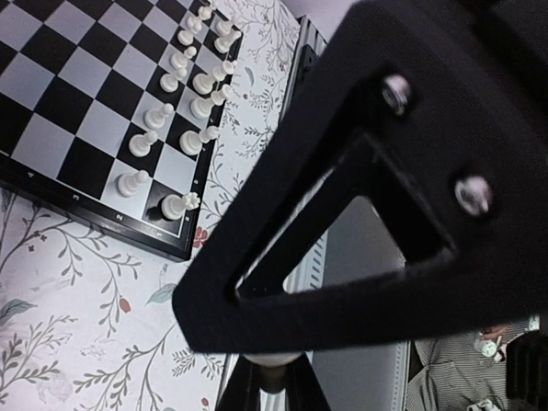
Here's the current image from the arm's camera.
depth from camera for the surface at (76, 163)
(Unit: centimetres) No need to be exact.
around 17 centimetres

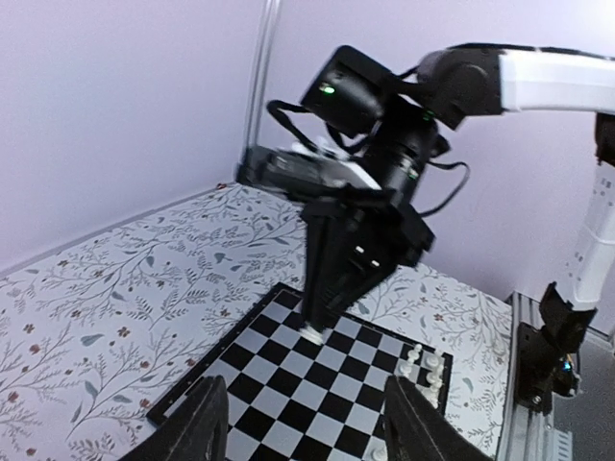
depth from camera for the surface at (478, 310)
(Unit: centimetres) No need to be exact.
around 53 centimetres

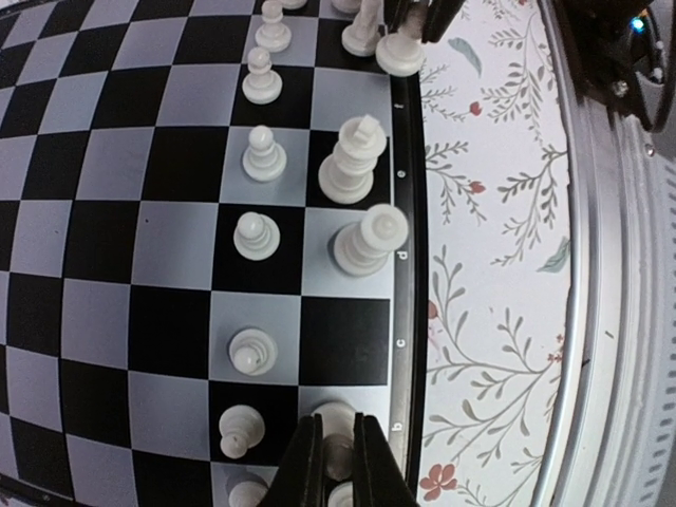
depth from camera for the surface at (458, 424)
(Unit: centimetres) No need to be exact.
around 14 centimetres

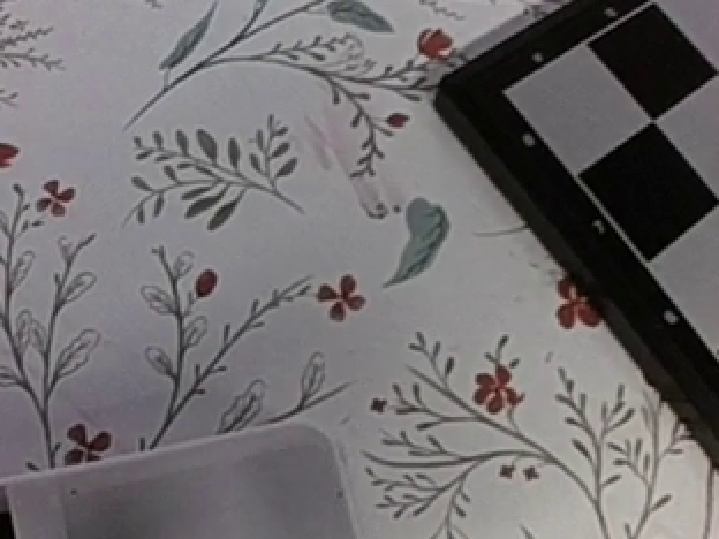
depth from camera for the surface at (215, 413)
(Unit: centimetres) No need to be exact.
around 21 centimetres

